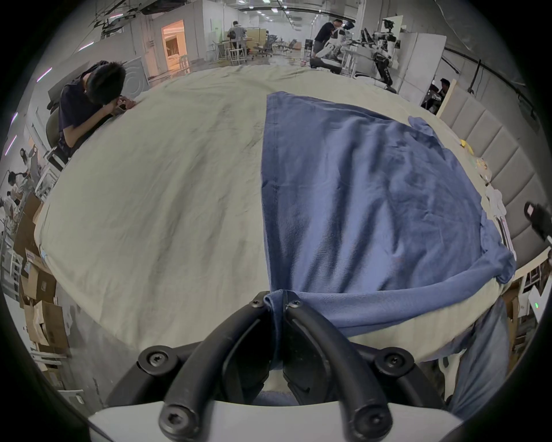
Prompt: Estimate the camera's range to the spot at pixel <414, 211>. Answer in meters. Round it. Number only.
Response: 0.18

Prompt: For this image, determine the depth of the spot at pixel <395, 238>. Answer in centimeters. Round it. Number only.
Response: 15

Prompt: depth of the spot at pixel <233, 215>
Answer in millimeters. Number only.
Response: 160

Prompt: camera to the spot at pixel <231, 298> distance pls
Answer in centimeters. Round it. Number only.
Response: 12

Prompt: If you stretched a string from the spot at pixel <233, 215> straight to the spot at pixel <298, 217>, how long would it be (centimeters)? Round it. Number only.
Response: 7

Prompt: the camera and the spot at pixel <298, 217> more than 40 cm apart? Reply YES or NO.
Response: NO

